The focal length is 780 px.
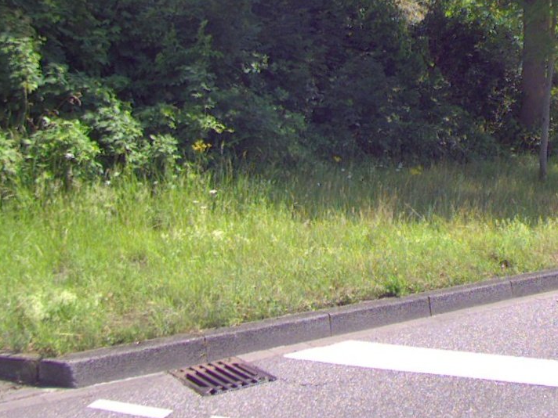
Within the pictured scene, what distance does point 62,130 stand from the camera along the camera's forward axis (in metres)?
8.52

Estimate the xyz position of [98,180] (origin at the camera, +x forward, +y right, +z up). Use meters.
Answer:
(9.62, -2.19, 0.34)

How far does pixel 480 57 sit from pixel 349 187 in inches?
507

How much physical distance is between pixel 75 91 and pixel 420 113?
7.84 m

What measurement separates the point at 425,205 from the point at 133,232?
411cm

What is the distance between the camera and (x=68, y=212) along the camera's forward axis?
809 cm

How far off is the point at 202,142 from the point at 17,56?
2778 mm

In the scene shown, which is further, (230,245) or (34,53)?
(34,53)

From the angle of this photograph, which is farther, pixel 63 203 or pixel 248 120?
pixel 248 120

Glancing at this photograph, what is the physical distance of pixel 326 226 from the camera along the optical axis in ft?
28.0

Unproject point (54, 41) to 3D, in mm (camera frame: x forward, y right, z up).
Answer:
(10575, -3055, 2207)

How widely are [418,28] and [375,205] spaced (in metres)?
14.6

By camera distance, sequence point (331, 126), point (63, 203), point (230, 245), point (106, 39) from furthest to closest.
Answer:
point (331, 126) > point (106, 39) > point (63, 203) > point (230, 245)

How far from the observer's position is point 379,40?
57.5ft

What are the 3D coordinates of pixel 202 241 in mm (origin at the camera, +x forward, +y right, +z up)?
(7697, -736, -294)

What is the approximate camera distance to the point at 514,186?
40.2ft

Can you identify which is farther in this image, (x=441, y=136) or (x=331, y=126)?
(x=441, y=136)

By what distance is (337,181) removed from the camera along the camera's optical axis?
1073 cm

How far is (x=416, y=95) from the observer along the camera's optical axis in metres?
17.2

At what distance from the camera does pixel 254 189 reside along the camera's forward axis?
33.4 feet

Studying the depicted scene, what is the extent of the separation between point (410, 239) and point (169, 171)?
313cm

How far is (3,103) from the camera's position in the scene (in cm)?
1008

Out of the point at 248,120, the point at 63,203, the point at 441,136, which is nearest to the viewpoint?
the point at 63,203
